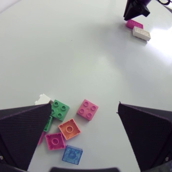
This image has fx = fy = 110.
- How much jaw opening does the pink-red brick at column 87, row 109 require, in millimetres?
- 31mm
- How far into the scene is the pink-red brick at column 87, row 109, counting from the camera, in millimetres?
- 199mm
